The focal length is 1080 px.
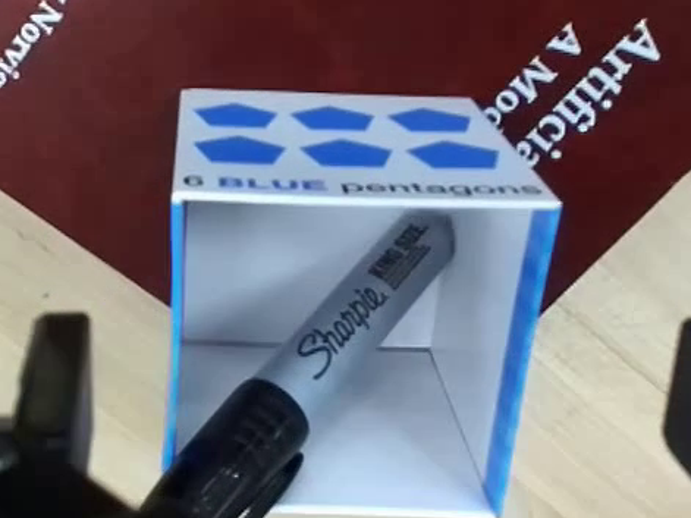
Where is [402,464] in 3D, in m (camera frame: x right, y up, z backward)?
(0.015, -0.058, -0.310)

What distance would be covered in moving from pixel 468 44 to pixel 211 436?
0.15m

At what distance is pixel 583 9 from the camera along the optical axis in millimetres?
336

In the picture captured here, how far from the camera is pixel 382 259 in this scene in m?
0.33

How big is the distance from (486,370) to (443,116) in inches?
2.92

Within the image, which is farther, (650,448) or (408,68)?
(650,448)

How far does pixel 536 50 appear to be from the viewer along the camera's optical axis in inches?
13.38

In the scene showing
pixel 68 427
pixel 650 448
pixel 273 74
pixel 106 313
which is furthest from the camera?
pixel 650 448

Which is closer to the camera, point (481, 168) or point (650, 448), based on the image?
point (481, 168)

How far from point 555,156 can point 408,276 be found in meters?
0.07

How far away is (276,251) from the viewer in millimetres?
358

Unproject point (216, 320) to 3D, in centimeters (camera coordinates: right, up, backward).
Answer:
(-4.4, -2.1, -36.3)

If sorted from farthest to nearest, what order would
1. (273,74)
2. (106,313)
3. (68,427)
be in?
(106,313), (273,74), (68,427)

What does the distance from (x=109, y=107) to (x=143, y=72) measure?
0.051 feet

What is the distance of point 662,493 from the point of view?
0.46 metres

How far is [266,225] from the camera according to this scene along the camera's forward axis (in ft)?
1.16

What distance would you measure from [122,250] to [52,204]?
28 mm

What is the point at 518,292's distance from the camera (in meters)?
0.28

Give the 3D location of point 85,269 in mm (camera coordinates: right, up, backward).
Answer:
(-96, -4, -390)

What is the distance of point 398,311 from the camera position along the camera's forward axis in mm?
324

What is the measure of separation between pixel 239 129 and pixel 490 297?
8.3cm

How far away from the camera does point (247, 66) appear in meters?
0.33

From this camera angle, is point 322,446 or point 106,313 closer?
point 322,446
